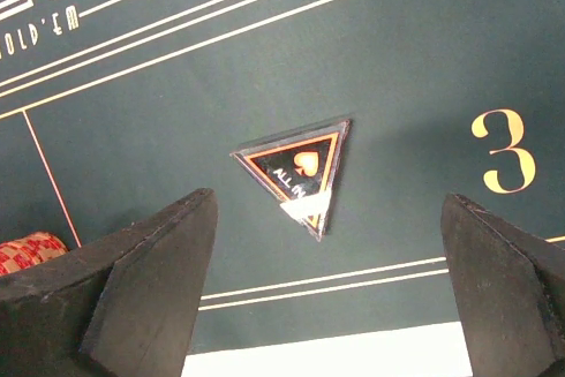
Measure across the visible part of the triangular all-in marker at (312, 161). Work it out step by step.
Physical size ≈ 5.8 cm
Edges: (276, 197), (348, 127)
Size in the image = sqrt((348 - 276)^2 + (197 - 127)^2) = 100 px
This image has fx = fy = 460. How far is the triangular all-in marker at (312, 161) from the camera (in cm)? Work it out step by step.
Depth = focal length * physical size / size in the image = 460 * 5.8 / 100 = 26.7 cm
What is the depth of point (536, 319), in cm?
7.9
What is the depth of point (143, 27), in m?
0.259
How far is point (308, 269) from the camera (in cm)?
27.1
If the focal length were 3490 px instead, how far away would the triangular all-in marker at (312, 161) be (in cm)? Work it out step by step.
Depth = focal length * physical size / size in the image = 3490 * 5.8 / 100 = 202.4 cm
